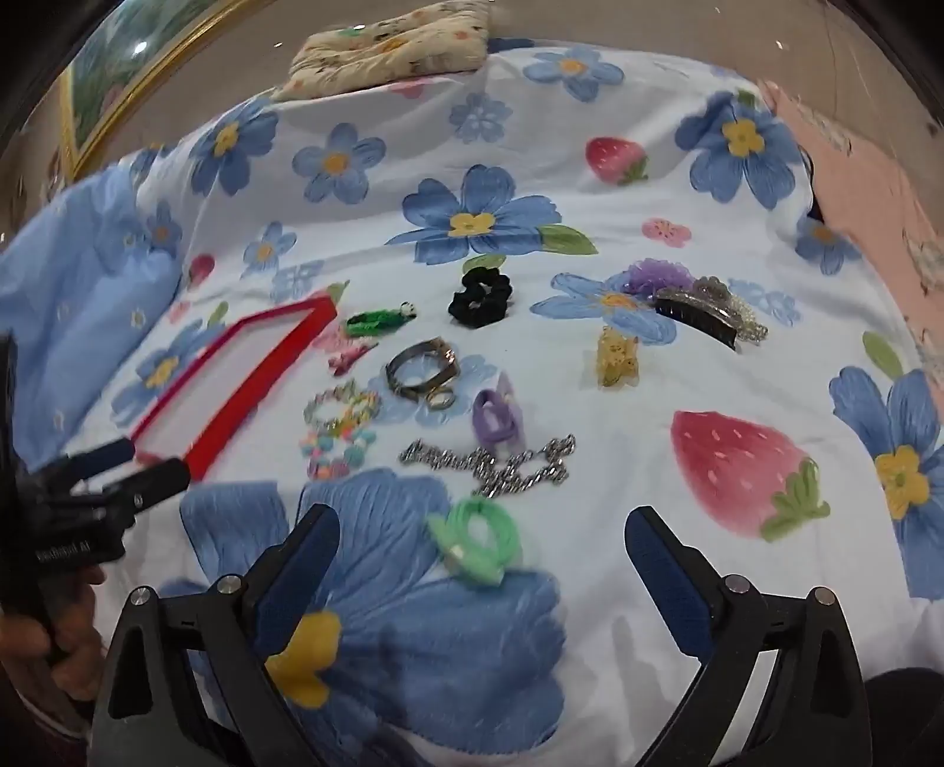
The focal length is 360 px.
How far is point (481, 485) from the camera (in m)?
0.228
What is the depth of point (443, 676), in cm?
12.7
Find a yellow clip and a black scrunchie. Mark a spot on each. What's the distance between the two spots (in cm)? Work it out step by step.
Yellow clip: pixel (618, 360), depth ≈ 28.6 cm
Black scrunchie: pixel (479, 304), depth ≈ 38.4 cm
Offset in the image plane ≈ 13.5 cm
Depth offset = 38.4 - 28.6 = 9.8 cm
Total distance = √(offset in the image plane² + depth offset²) = √(13.5² + 9.8²) = 16.7 cm
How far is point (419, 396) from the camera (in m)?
0.309
